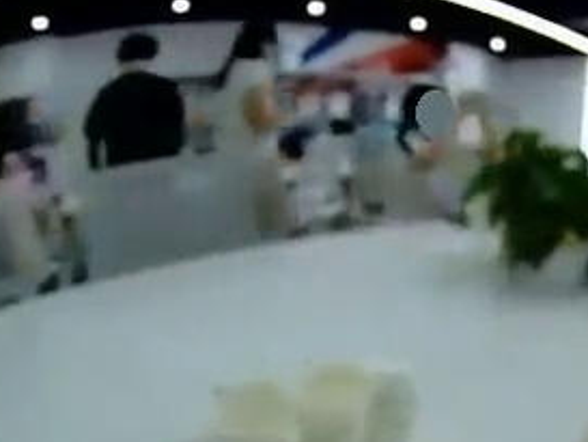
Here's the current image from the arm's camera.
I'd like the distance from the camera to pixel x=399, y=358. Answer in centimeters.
55.9 cm
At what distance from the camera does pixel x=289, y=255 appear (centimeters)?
110.0 cm
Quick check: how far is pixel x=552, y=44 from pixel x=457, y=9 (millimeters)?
1447 mm
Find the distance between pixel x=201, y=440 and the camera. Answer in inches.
16.7 in
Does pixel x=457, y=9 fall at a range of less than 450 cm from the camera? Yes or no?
no
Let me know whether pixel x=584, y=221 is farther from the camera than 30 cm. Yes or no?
yes
